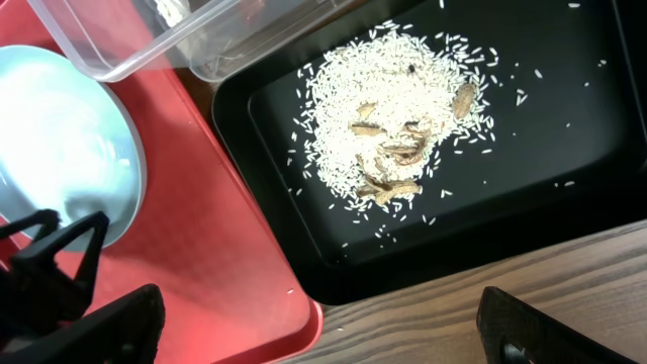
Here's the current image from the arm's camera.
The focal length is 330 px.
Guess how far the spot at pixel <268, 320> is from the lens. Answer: Maybe 12.5 inches.
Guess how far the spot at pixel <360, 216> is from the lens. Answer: Maybe 10.6 inches.
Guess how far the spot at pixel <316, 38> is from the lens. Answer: Maybe 8.8 inches.
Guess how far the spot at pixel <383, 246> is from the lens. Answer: Maybe 10.7 inches.
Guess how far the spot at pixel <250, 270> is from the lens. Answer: Maybe 12.0 inches.
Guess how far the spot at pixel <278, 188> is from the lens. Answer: Maybe 10.5 inches.
